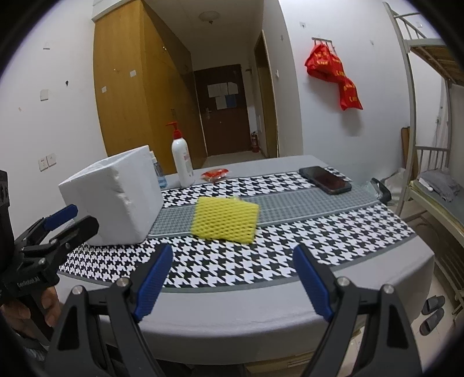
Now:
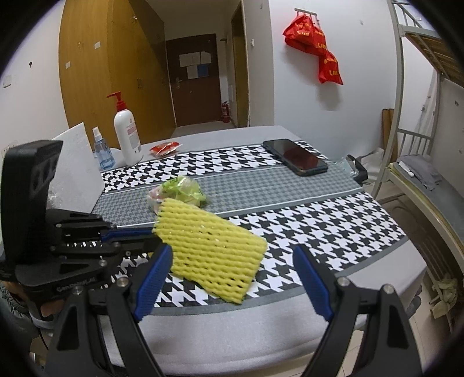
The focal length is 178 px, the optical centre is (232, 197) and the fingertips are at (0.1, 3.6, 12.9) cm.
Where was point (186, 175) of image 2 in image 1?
[240, 195]
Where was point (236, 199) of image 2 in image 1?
[284, 212]
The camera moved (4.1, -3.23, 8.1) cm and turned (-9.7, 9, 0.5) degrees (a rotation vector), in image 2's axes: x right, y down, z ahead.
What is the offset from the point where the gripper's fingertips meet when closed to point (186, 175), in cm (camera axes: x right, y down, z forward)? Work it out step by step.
In image 1: (240, 195)
Lens distortion: small
Corrected for the turn = (240, 195) rotated by (9.7, -9, -0.5) degrees = (212, 164)
Parallax in x = 212 - 186 = 26 px
Pixels from centre = 212 - 232 = -20 px
Depth = (focal length * move right - pixels from centre * move ahead) / parallax = (178 * 4.1 - (-20) * 8.1) / 26 = (729.8 - (-162)) / 26 = 891.8 / 26 = 34.3 cm
Right of the camera: about -9.1 cm
Down from the camera: about -4.4 cm
Offset = (right, down, depth) - fingertips = (-9.1, -4.4, 34.3) - (0.1, 3.6, 12.9) = (-9.2, -8.0, 21.4) cm
Between the fingers? no
